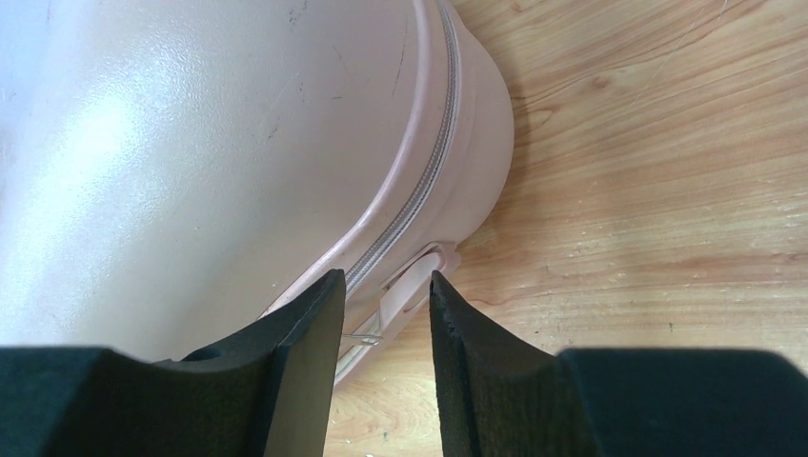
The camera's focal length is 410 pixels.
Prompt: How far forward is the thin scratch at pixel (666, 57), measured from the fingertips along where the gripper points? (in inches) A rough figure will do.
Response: roughly 5in

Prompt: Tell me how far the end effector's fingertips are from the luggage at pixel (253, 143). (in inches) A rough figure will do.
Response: roughly 3in

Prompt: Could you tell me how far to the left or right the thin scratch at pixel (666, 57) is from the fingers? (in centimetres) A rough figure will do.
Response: 15cm right

